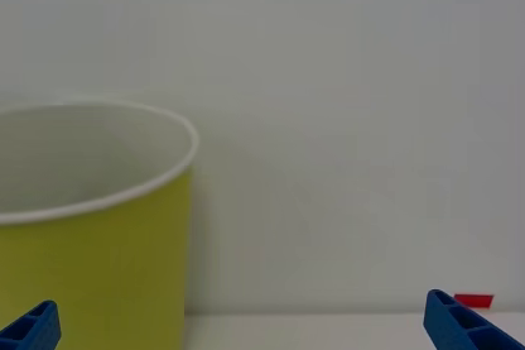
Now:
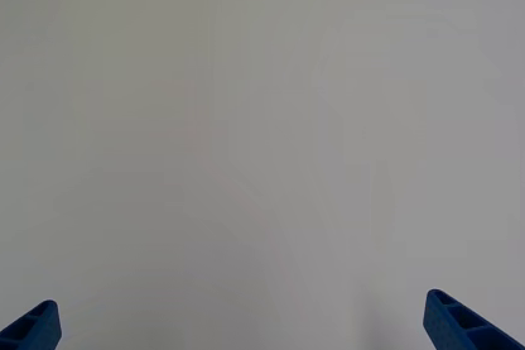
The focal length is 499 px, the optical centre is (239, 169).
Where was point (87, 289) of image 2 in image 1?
out of view
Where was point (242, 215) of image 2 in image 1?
out of view
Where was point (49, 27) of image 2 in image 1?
out of view
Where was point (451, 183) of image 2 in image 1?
out of view
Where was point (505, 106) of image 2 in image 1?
out of view
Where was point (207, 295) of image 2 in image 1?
out of view
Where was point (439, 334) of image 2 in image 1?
on the gripper
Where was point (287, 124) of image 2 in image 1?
out of view
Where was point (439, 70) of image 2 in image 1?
out of view
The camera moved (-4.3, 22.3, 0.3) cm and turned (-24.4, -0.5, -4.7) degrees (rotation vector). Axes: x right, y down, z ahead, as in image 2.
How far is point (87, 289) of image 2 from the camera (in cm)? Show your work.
Match in image 1: out of view, so can't triangulate
Depth by eye ≈ 21.1 cm
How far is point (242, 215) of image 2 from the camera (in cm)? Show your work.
Match in image 1: out of view, so can't triangulate
Depth by eye ≈ 24.3 cm
